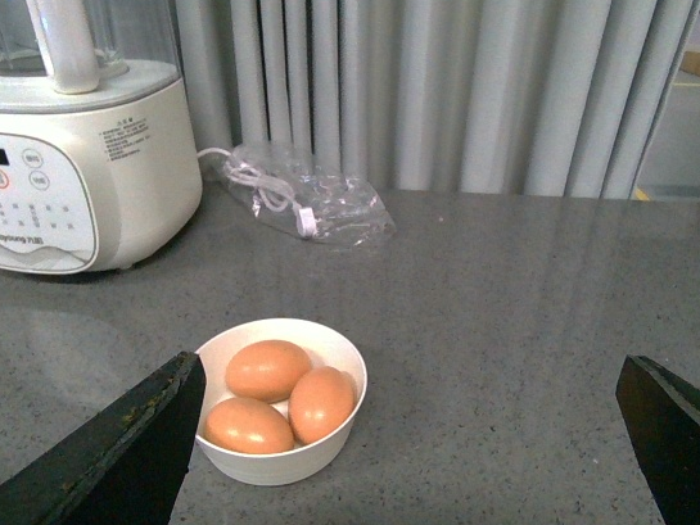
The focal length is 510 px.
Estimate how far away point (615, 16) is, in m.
0.580
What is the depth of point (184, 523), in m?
0.287
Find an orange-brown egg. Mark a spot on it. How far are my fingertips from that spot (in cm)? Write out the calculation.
Where the fingertips would meet: at (400, 368), depth ≈ 10.0 cm
Orange-brown egg: at (263, 372), depth ≈ 34.2 cm
Forward = object depth - fingertip depth = 34.2 - 10.0 = 24.2 cm
Right of the fingertips ≈ -7.2 cm
Down from the fingertips ≈ 5.7 cm
Straight-line distance = √(forward² + right² + down²) = √(24.2² + (-7.2)² + 5.7²) = 25.9 cm
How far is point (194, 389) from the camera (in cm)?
9.7
